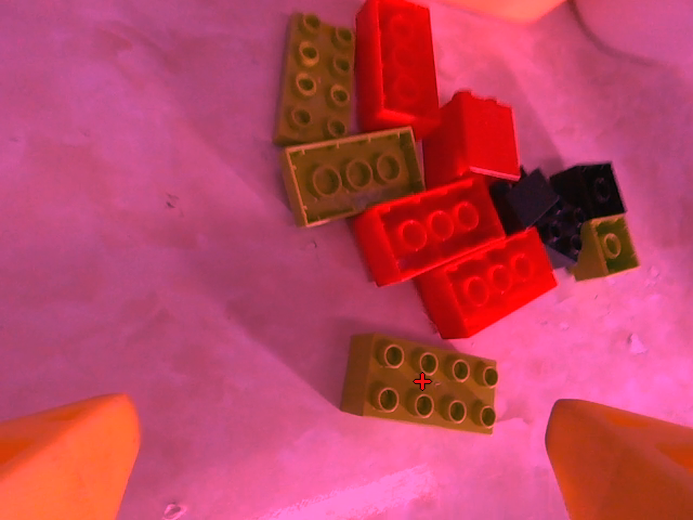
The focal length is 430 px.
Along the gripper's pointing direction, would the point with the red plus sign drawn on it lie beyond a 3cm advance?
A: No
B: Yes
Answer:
B
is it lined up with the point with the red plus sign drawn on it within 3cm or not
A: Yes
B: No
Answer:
B
